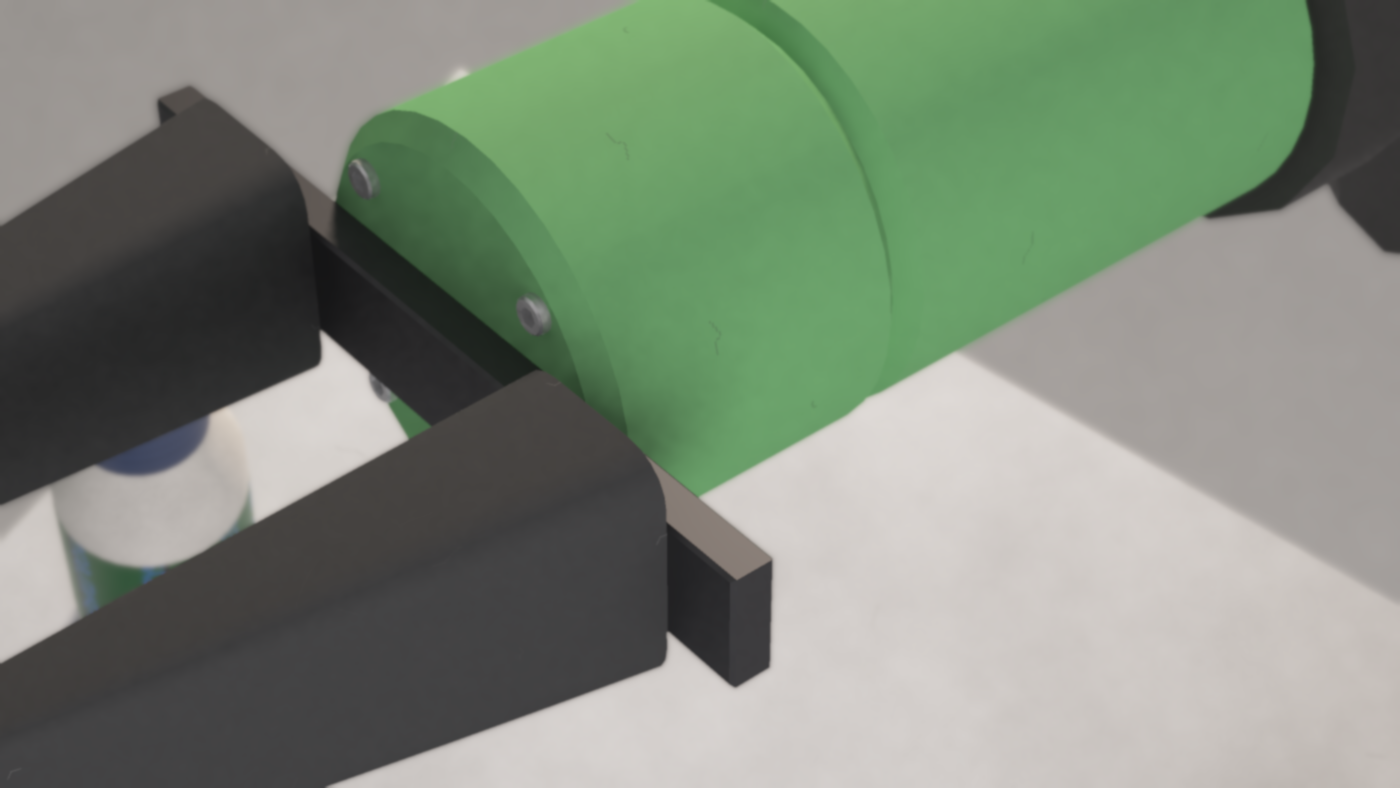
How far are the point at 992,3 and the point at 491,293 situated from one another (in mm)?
75

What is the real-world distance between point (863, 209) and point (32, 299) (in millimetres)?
98

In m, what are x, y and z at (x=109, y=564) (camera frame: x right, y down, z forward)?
(-0.130, 0.037, 0.617)

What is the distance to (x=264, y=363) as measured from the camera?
0.351 metres

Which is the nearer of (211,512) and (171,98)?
(171,98)

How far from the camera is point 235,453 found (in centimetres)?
61.7

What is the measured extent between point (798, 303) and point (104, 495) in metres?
0.306

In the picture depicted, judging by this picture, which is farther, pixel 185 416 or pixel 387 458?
pixel 185 416

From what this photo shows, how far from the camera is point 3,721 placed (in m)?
0.277

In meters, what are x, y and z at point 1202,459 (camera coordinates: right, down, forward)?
(0.327, 0.043, 1.832)

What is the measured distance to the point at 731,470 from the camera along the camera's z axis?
343mm

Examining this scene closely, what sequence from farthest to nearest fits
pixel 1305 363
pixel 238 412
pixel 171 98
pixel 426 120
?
1. pixel 1305 363
2. pixel 238 412
3. pixel 171 98
4. pixel 426 120

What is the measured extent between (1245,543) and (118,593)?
279 millimetres

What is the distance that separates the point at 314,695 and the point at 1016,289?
0.115m

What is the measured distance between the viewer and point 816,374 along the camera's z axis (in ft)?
1.111

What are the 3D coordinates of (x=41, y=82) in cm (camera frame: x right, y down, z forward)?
(-45.3, -21.4, 193.7)

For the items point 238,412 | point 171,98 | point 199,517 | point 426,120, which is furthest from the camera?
point 238,412

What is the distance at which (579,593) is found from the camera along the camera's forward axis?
302mm

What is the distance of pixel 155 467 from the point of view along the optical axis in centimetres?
59.6

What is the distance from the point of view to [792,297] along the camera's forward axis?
331mm

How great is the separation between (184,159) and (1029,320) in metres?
1.569

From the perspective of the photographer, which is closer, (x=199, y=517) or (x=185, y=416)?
(x=185, y=416)

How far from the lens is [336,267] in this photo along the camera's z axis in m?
0.343
